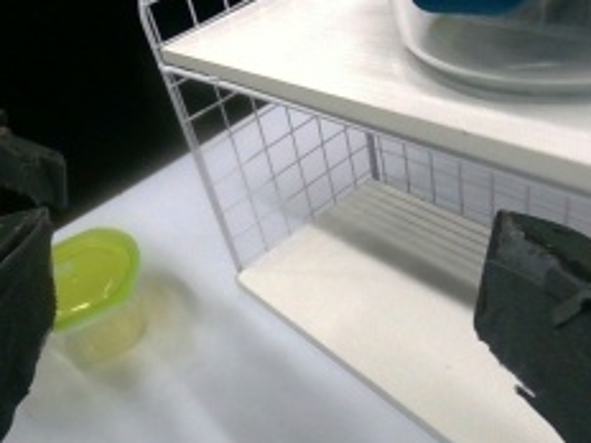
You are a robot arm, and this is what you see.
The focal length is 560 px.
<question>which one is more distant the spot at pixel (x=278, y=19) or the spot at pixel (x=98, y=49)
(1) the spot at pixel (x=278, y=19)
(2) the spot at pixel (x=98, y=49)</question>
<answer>(2)</answer>
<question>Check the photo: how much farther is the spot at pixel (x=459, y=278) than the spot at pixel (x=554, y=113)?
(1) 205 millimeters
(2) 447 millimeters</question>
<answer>(1)</answer>
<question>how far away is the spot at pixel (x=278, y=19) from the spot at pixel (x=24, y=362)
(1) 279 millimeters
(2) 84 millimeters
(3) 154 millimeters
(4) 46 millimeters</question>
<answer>(1)</answer>
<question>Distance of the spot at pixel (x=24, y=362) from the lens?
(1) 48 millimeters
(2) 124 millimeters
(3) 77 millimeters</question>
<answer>(3)</answer>
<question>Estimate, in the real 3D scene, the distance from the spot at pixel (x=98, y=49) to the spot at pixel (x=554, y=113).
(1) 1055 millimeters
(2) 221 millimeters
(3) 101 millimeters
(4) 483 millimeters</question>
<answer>(1)</answer>
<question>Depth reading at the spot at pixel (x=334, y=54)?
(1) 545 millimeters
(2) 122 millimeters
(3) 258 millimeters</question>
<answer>(3)</answer>
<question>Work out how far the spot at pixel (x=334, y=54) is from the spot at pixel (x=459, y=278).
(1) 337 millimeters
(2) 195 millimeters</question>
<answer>(2)</answer>
